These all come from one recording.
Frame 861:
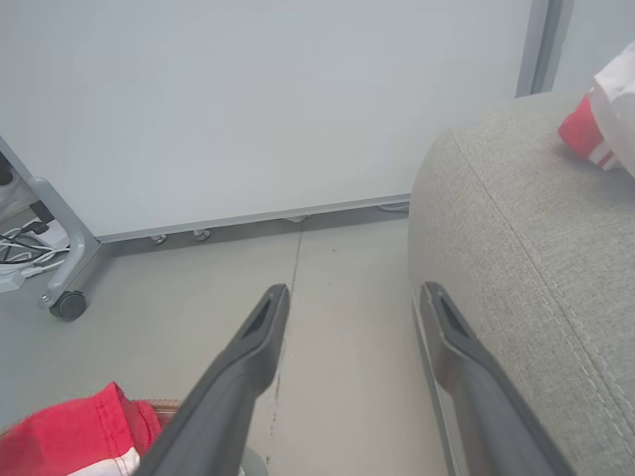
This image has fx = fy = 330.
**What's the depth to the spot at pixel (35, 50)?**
513 millimeters.

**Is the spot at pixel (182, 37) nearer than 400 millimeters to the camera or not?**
Nope

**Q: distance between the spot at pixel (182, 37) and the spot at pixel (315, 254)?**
Somewhere around 431 millimeters.

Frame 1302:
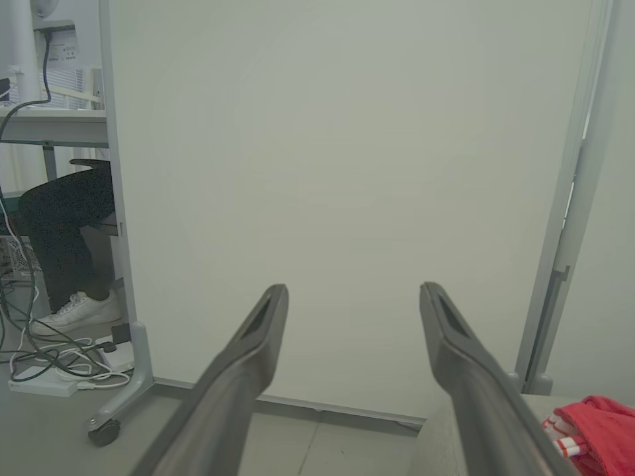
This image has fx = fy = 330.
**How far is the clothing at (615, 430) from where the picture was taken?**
It's 234 millimeters away.

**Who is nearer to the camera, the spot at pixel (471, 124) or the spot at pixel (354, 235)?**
The spot at pixel (471, 124), it seems.

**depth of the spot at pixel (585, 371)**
About 650 millimeters.

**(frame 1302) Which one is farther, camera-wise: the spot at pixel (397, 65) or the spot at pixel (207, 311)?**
Probably the spot at pixel (207, 311).

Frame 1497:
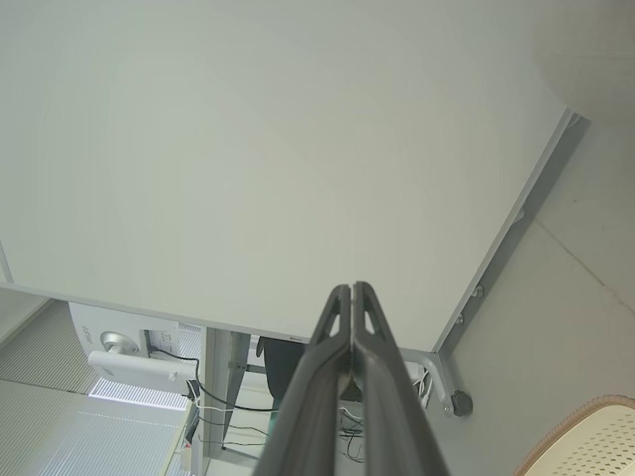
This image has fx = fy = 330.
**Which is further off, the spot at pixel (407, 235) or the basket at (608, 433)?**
The spot at pixel (407, 235) is the farther one.

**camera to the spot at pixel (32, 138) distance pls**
The camera is 637 millimeters from the spot at pixel (32, 138).

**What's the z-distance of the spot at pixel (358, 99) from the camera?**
It's 600 millimeters away.

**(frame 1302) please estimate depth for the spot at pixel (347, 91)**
I'd estimate 613 millimeters.

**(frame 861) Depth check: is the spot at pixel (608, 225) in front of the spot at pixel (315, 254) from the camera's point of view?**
Yep

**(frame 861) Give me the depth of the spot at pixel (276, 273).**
Roughly 666 millimeters from the viewpoint.

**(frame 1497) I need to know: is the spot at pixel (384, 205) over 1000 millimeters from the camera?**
Nope

